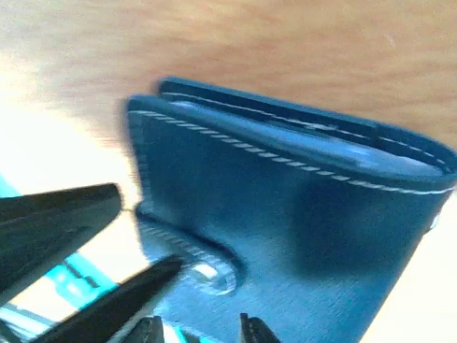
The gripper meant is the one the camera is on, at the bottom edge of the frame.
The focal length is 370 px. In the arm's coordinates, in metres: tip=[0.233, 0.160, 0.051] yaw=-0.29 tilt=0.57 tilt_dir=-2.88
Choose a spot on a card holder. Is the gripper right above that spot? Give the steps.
Card holder: at (295, 235)
Where the gripper would land: (235, 276)
Gap right in the image ≈ 0.013 m
Gap up in the image ≈ 0.022 m
Image right, in the arm's axes = (cos(yaw), sin(yaw)) = (cos(-0.29), sin(-0.29)) = (0.958, -0.286)
Image up, in the arm's axes = (-sin(yaw), cos(yaw)) = (0.286, 0.958)
Move = gap right × image right + gap up × image up = 0.013 × (0.958, -0.286) + 0.022 × (0.286, 0.958) = (0.019, 0.017) m
Target = tip + move = (0.233, 0.160) + (0.019, 0.017) = (0.252, 0.177) m
Distance to move = √(0.019² + 0.017²) = 0.025 m
Lined up (within 0.02 m)? 0.025 ≥ 0.02, so no
